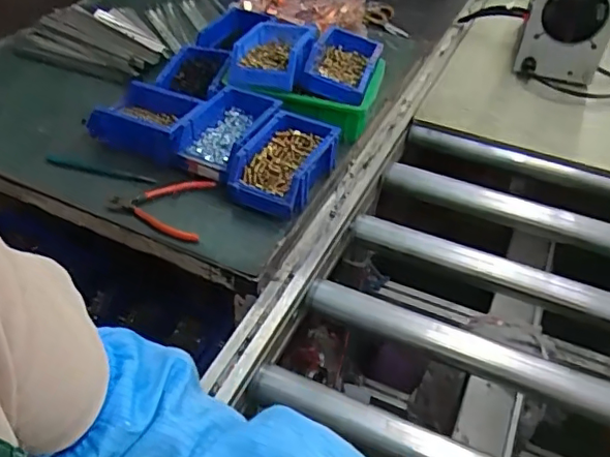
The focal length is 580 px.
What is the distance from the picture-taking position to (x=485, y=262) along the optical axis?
828 millimetres

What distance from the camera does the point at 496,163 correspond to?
1.052 metres

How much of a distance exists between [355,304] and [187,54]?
0.572 meters

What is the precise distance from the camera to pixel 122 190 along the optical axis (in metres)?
0.840

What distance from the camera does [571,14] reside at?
1090 mm

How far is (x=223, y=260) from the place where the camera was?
0.738 meters

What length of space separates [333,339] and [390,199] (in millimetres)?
318

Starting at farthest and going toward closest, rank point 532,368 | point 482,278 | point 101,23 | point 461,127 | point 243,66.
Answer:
point 101,23 > point 461,127 > point 243,66 > point 482,278 > point 532,368

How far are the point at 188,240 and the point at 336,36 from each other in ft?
1.608

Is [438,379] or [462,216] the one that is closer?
[462,216]

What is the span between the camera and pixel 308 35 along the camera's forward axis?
0.985 m

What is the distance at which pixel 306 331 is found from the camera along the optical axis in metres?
1.145

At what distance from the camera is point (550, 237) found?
0.909 meters

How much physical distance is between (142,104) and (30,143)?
0.188 m

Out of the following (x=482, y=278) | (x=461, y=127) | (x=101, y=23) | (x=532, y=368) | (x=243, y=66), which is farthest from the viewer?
(x=101, y=23)

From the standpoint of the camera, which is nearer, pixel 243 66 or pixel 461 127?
pixel 243 66

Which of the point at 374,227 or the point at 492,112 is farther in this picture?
the point at 492,112

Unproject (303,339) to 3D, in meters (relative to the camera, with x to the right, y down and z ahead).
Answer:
(-0.003, 0.219, 1.143)

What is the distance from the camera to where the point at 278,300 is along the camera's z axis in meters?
0.737

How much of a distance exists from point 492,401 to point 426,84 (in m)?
0.618

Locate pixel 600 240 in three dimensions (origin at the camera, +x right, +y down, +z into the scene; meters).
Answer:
(0.454, 0.018, 0.891)

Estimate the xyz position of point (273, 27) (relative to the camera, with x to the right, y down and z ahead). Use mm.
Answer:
(-56, -356, 1025)

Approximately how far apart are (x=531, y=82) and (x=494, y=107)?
17.1 centimetres
